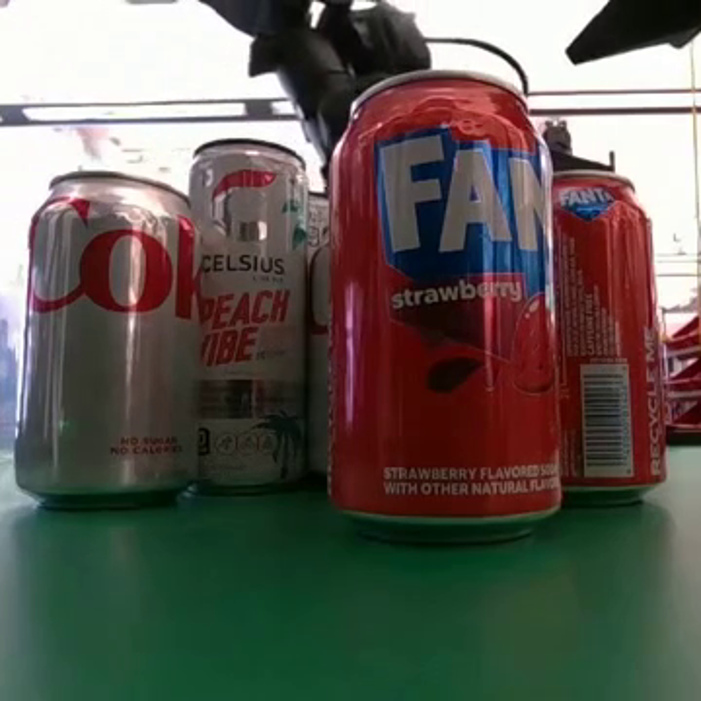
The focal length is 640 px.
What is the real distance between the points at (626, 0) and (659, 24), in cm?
2.2
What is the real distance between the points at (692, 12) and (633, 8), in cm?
3.3
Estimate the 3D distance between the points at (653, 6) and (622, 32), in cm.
2.3
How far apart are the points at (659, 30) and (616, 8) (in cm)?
2.7
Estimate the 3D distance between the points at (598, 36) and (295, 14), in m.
0.293
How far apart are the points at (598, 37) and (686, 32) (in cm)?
5.8
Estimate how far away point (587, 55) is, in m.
0.347
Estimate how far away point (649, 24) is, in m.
0.349
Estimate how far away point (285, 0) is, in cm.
50.8
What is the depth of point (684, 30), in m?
0.357
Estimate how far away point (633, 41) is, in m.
0.348
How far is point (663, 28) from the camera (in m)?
0.350
